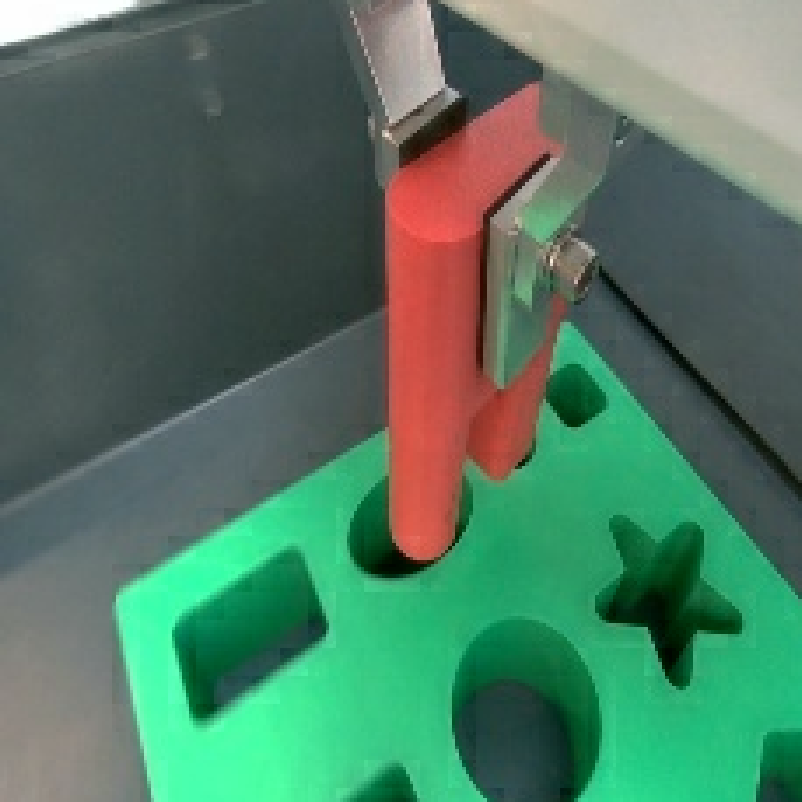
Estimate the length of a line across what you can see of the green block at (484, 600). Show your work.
Physical size ~ 26.4 cm
Endpoints: (120, 600), (796, 600)
Size in pixels = 796 - 120 = 676 px
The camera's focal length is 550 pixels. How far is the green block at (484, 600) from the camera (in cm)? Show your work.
Depth = focal length * physical size / size in pixels = 550 * 26.4 / 676 = 21.5 cm
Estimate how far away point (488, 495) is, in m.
0.236
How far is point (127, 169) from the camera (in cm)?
26.2
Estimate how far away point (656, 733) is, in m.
0.189
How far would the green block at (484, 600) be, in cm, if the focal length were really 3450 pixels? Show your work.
Depth = focal length * physical size / size in pixels = 3450 * 26.4 / 676 = 134.7 cm
